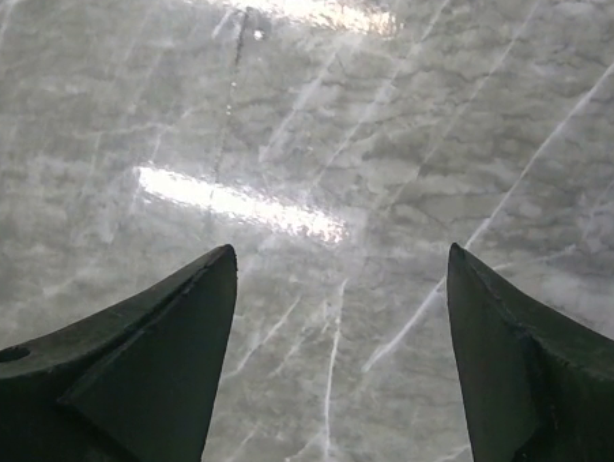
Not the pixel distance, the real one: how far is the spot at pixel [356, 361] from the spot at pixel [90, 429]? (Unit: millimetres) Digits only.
212
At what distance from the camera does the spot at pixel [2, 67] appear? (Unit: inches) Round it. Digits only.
11
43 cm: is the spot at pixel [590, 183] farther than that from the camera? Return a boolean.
False
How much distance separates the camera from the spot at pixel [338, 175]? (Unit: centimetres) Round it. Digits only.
26
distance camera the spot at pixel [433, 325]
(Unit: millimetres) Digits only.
261
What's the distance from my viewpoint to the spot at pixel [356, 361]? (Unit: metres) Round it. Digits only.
0.28
